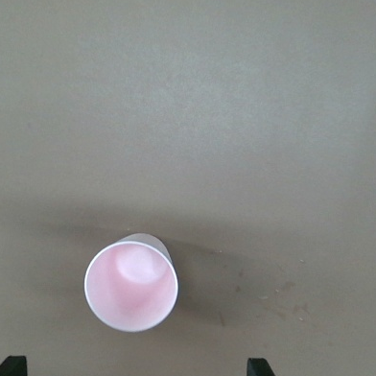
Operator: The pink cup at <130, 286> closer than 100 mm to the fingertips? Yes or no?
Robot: no
